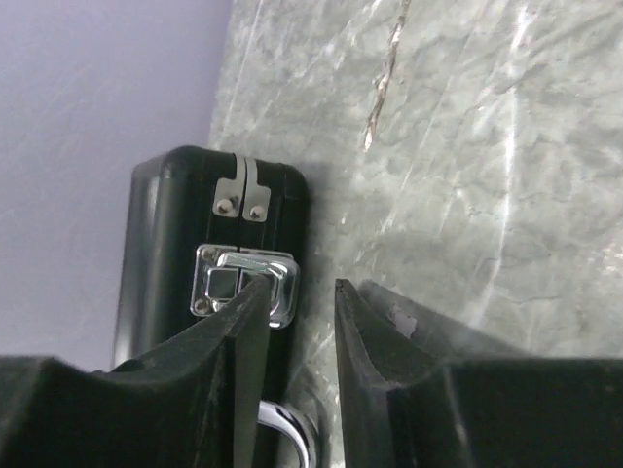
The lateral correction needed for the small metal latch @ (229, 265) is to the left.
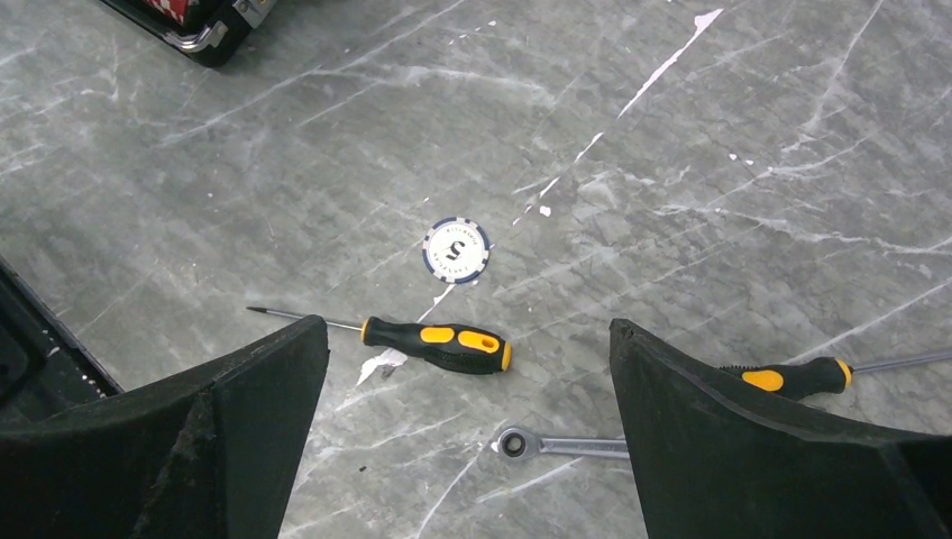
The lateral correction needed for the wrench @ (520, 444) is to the right.
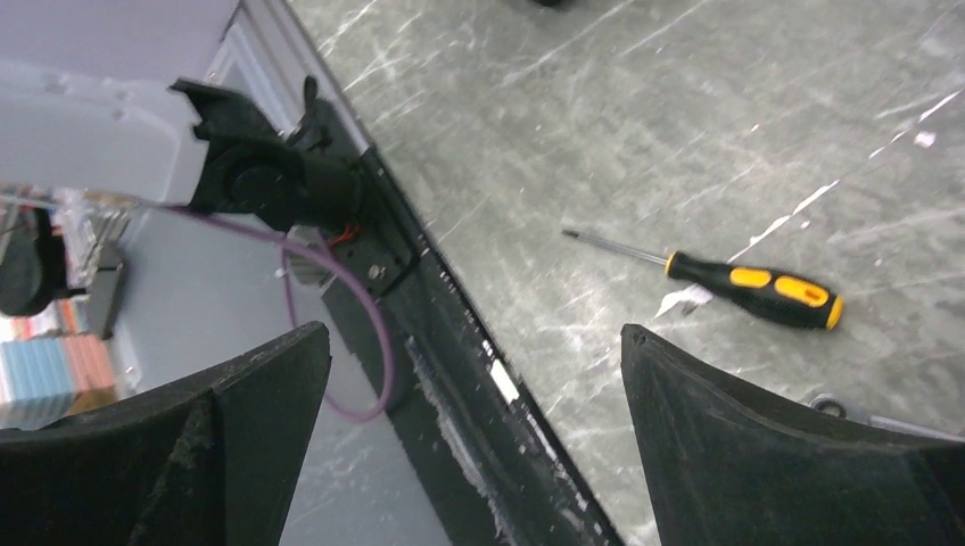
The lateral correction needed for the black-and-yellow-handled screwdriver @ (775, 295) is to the right.
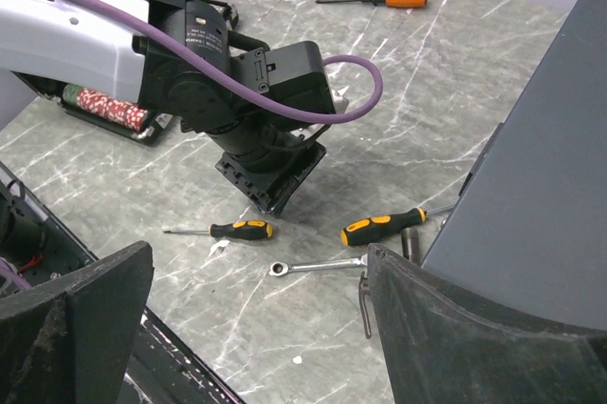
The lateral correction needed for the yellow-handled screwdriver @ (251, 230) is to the left.
